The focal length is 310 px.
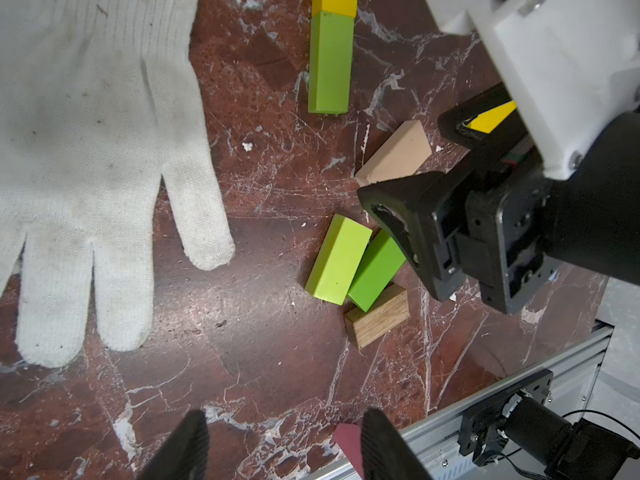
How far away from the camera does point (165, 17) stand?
0.145 m

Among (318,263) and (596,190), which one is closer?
(596,190)

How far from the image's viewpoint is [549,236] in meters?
0.138

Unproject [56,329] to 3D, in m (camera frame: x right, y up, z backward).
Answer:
(-0.144, -0.046, -0.149)

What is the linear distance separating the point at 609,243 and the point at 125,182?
20.9 centimetres

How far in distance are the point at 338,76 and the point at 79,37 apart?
13.8 centimetres

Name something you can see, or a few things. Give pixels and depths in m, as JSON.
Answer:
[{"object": "white glove", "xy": [38, 146], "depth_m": 0.126}]

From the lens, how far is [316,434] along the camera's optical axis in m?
0.286

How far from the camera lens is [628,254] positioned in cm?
11.8

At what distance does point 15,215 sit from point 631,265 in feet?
0.832

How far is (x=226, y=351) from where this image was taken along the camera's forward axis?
0.214m

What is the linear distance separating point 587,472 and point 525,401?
3.70 inches

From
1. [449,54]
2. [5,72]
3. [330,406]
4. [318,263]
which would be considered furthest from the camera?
[330,406]

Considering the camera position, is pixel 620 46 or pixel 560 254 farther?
pixel 560 254

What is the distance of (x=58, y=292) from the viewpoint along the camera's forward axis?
5.78 inches

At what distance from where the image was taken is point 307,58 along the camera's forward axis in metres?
0.198

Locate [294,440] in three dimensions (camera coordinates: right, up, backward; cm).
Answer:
(-2.4, -17.2, -27.3)

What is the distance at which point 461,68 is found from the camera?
270 millimetres
